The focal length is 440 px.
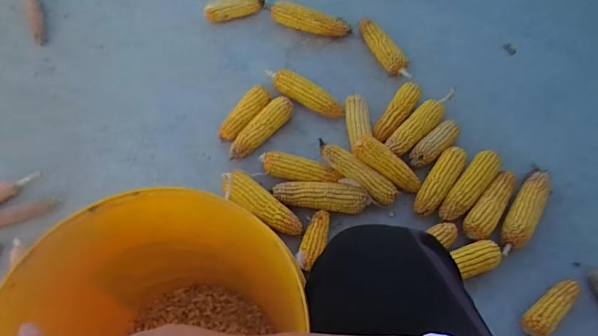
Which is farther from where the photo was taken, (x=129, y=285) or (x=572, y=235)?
(x=572, y=235)

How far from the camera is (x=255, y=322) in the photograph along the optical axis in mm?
702

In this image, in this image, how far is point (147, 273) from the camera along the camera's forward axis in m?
0.598

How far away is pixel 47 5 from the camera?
3.513 feet

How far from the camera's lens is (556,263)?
0.749 metres

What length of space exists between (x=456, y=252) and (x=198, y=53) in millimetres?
699

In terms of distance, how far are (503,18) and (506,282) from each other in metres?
0.679

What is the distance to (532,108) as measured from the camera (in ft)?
3.250

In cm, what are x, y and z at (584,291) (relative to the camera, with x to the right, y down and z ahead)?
(46.3, 20.0, 71.0)

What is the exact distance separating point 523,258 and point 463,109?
42.8 cm

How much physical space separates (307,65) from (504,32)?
49.4 centimetres

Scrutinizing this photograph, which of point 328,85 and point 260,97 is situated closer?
point 260,97

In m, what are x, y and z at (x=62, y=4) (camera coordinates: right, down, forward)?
(-0.581, -0.401, 1.074)

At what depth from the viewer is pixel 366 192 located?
0.794 m

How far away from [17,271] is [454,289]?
1.326 ft

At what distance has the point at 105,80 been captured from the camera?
958 mm

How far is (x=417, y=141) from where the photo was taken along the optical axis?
87.4cm

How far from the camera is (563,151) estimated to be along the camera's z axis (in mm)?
908

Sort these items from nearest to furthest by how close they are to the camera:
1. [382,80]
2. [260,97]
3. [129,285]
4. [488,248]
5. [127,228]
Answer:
[127,228]
[129,285]
[488,248]
[260,97]
[382,80]

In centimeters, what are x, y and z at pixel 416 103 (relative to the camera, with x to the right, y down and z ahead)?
(25.1, -13.7, 93.2)

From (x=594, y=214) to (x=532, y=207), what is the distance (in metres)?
0.129

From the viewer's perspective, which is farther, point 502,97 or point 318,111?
point 502,97

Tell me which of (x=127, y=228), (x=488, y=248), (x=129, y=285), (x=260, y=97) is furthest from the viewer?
(x=260, y=97)
